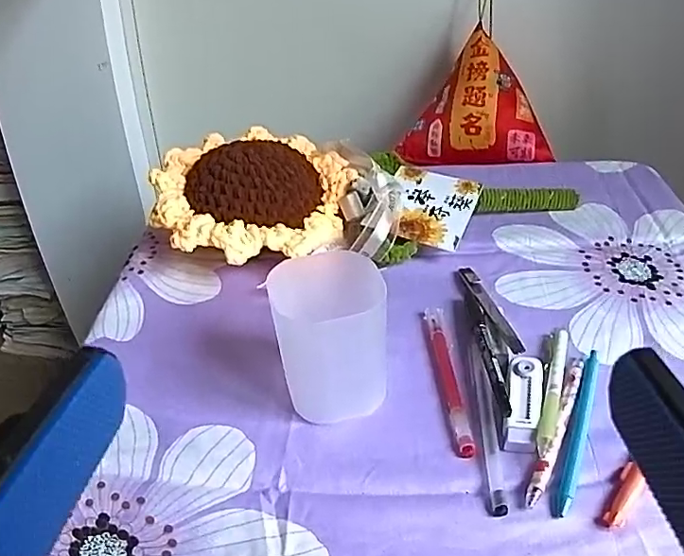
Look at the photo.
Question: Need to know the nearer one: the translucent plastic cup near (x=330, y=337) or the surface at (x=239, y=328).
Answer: The translucent plastic cup near (x=330, y=337)

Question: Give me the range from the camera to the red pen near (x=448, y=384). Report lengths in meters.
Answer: 0.401 meters

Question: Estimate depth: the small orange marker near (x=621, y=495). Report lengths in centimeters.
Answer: 30.7 centimeters

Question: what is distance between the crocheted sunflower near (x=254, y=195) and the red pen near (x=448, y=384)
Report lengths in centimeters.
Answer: 24.0 centimeters

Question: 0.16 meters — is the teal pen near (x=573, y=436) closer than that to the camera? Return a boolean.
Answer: False

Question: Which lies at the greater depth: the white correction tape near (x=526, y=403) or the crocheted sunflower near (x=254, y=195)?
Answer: The crocheted sunflower

